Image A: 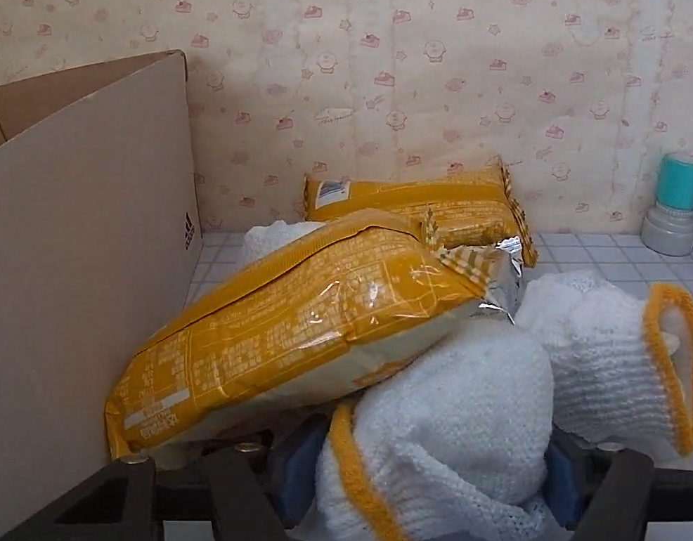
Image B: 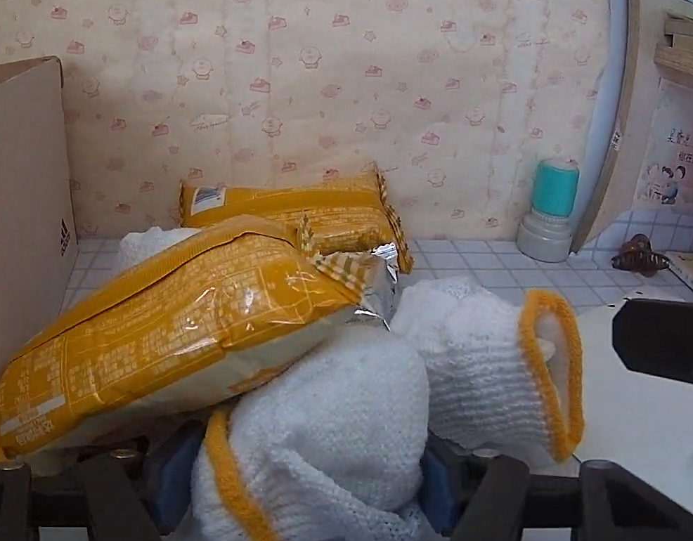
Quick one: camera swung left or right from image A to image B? right
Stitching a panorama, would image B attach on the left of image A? no
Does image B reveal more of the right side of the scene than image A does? yes
